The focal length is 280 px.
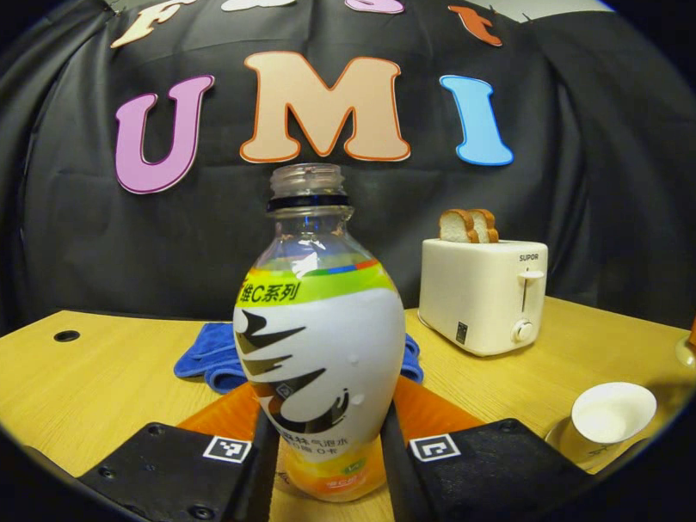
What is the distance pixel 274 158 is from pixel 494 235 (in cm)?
45.4

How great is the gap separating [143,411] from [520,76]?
4.120ft

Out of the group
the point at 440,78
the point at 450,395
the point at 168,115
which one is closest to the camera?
the point at 450,395

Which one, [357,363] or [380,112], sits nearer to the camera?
[357,363]

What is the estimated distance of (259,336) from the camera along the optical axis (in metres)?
0.076

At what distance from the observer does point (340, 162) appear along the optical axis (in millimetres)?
560

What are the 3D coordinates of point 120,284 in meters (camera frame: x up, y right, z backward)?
(-0.074, -0.552, -0.504)

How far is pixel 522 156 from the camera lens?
0.609 meters

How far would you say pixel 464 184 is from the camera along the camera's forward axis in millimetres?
620

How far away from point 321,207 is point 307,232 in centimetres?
1.1

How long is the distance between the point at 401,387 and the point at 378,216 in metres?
0.520

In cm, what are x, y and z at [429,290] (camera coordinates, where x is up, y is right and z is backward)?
(-5.9, 14.4, -46.7)

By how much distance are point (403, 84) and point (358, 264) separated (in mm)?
694

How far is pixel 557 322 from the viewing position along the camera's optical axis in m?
0.413

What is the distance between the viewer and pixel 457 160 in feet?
1.996

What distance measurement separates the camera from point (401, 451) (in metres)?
0.069

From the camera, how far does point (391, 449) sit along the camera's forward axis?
0.074 m

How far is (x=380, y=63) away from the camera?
1.707 feet

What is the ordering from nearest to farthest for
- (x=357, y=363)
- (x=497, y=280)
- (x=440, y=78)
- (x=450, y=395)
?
1. (x=357, y=363)
2. (x=450, y=395)
3. (x=497, y=280)
4. (x=440, y=78)

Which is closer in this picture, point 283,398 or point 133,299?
point 283,398

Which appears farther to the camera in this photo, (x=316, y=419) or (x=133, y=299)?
(x=133, y=299)

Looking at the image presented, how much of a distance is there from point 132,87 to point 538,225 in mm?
1228

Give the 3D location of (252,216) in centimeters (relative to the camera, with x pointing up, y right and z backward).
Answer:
(10.6, -20.0, -54.7)
